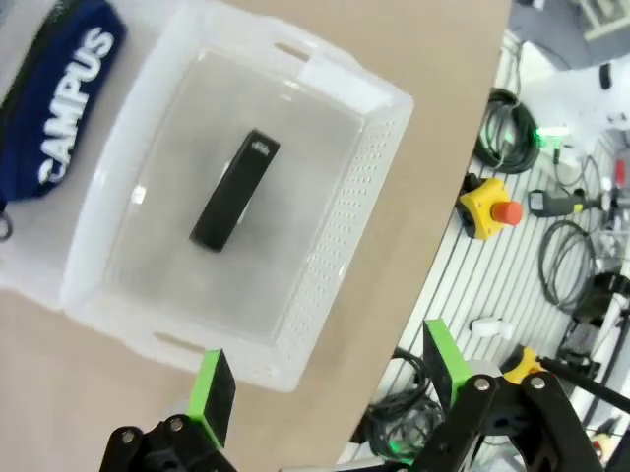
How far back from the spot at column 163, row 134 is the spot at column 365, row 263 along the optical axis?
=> Around 7.6 centimeters
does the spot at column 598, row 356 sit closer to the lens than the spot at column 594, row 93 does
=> No
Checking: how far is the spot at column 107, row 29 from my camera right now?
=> Around 23.6 centimeters
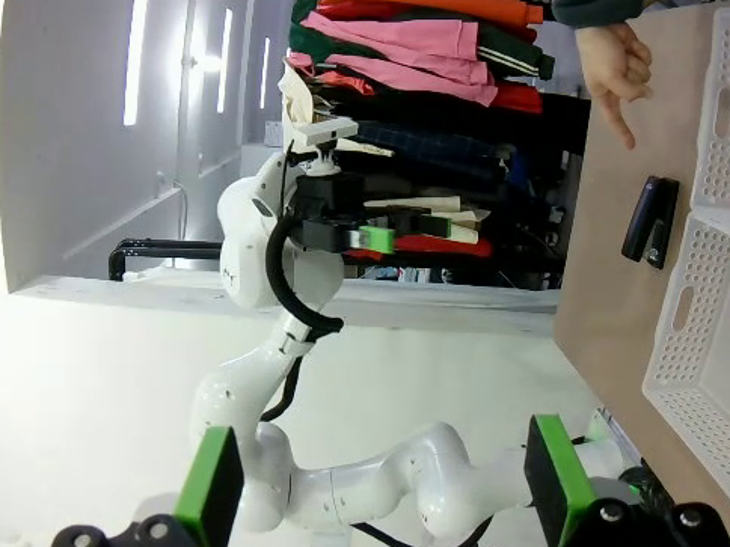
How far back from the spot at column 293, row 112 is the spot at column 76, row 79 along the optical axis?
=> Around 27.8 centimeters
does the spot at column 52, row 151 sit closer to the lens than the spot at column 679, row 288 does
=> No
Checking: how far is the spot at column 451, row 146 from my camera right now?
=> Around 176.9 centimeters
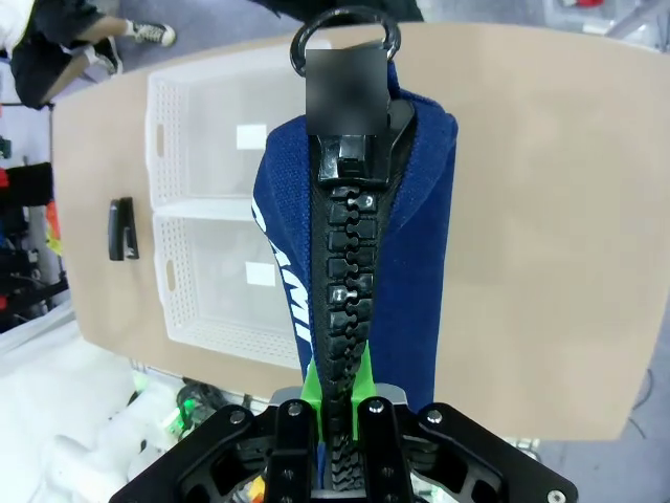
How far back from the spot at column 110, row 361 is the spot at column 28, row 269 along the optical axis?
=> Around 40.8 centimeters
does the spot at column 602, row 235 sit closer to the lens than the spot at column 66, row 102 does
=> Yes
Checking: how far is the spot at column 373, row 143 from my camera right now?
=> Around 10.5 centimeters
